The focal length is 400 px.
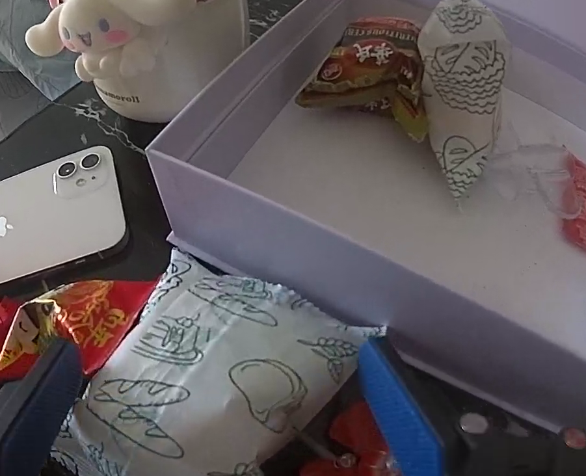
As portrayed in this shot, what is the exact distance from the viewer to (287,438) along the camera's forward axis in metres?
0.114

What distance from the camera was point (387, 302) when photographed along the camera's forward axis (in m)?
0.129

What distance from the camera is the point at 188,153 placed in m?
0.152

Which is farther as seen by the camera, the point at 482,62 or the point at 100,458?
the point at 482,62

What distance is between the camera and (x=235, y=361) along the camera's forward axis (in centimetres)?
10.5

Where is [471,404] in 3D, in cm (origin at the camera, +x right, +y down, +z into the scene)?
(7.7, 6.8, 14.5)

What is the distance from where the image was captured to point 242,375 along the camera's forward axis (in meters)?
0.103

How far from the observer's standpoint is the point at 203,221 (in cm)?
14.8

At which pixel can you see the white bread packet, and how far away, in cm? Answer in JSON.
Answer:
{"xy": [196, 406], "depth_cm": 9.3}

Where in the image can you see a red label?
(579,210)

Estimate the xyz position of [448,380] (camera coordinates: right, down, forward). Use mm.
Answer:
(66, 58, 149)

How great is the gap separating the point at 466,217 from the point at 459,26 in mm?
92

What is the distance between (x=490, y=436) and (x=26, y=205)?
0.219 meters

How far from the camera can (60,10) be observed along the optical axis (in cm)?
13.6

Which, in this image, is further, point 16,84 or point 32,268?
point 16,84

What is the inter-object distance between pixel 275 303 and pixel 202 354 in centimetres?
3.6

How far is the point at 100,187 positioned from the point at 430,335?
0.165 meters

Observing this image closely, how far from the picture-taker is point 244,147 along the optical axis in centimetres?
19.8

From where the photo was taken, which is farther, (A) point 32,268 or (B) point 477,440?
(A) point 32,268
